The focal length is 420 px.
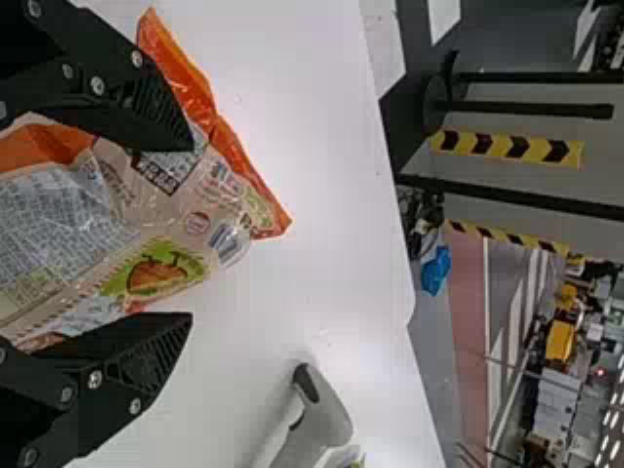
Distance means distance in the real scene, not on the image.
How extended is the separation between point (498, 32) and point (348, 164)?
3179mm

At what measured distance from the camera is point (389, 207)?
0.594m

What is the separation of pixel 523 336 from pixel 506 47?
603.9 cm

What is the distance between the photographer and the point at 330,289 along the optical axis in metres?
0.519

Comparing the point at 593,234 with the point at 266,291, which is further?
the point at 593,234

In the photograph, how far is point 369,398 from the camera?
2.280 ft

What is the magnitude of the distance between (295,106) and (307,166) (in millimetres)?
63

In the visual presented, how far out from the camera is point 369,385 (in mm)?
681

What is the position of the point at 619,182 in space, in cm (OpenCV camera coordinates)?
(148.5, -25.0, 194.7)

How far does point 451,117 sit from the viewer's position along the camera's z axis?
251.8cm

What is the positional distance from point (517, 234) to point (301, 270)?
2.416m

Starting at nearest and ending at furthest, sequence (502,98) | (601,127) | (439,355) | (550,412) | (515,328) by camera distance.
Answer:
(601,127) < (502,98) < (439,355) < (515,328) < (550,412)

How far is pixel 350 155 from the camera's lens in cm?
49.0

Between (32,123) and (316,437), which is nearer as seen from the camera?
(32,123)

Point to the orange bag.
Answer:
(156, 209)

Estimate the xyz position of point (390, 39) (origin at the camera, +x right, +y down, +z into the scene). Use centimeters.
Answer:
(36.0, -88.2, 189.1)

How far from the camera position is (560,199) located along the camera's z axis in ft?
4.556

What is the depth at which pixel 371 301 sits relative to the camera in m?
0.616
